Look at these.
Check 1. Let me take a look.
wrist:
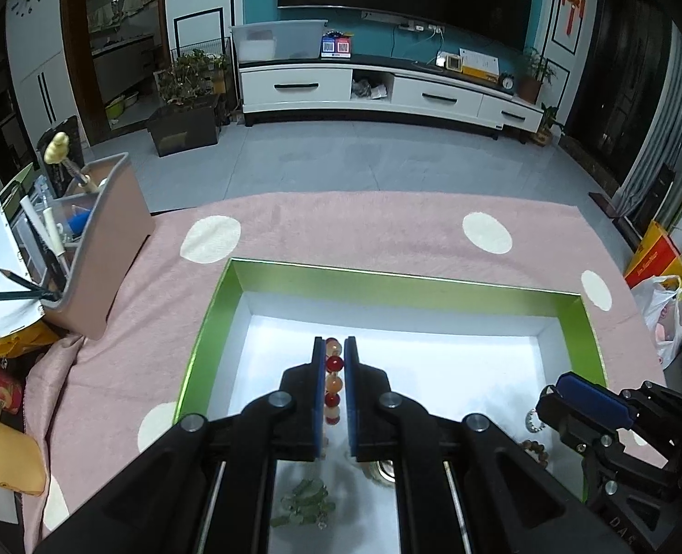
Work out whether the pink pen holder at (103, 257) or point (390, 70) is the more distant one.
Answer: Farther: point (390, 70)
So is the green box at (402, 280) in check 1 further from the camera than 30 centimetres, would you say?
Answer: no
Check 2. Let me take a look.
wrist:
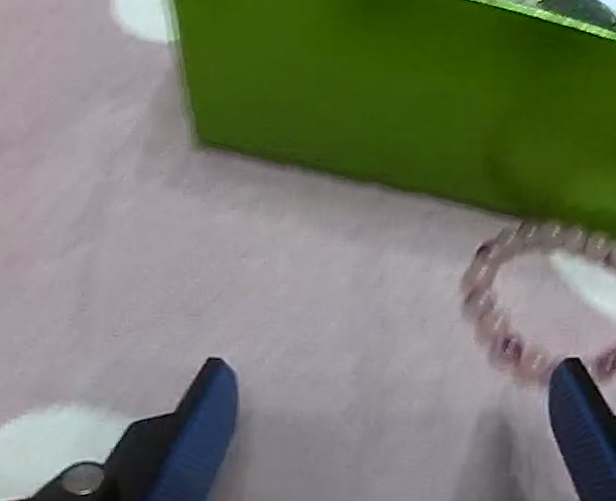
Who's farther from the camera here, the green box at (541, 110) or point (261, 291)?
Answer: I think point (261, 291).
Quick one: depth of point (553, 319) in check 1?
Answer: Around 20.1 centimetres.
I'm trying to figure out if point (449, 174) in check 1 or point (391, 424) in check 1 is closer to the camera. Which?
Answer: Going with point (391, 424) in check 1.
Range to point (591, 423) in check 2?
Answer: I'd say 9.2 centimetres.
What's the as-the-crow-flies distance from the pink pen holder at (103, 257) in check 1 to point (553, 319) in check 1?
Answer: Straight line: 42.4 centimetres.
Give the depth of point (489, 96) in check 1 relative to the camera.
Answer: Depth: 134.6 centimetres.
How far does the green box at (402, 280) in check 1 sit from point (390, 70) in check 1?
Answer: Straight line: 157.0 centimetres.
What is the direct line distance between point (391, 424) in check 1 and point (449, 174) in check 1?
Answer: It's about 139.7 centimetres.
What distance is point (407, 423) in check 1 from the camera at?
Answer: Approximately 6.9 centimetres.
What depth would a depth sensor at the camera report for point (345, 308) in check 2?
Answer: 15.5 centimetres.
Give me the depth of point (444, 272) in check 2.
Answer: Close to 16.1 centimetres.
